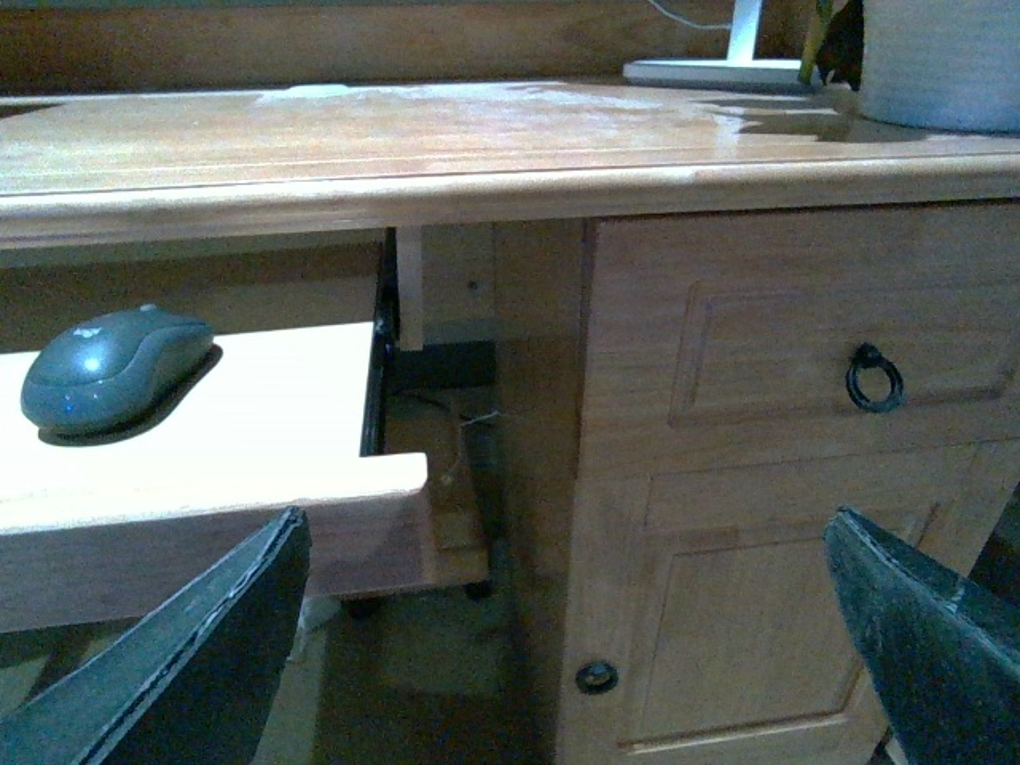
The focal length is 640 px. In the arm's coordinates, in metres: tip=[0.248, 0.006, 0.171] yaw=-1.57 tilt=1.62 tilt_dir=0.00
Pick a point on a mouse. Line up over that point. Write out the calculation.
Mouse: pixel (104, 373)
Spot straight below the gripper: (560, 548)
Gap right in the image ≈ -0.177 m
Gap up in the image ≈ 0.152 m
Image right, in the arm's axes = (cos(yaw), sin(yaw)) = (cos(-1.57), sin(-1.57)) = (0.001, -1.000)
Image up, in the arm's axes = (-sin(yaw), cos(yaw)) = (1.000, 0.001)
Move = gap right * image right + gap up * image up = -0.177 * (0.001, -1.000) + 0.152 * (1.000, 0.001) = (0.152, 0.177) m
New position = tip + move = (0.248, 0.006) + (0.152, 0.177) = (0.400, 0.183) m
Length of the move = sqrt(0.152^2 + 0.177^2) = 0.233 m
Lined up already (within 0.02 m)? 0.233 >= 0.02, so no
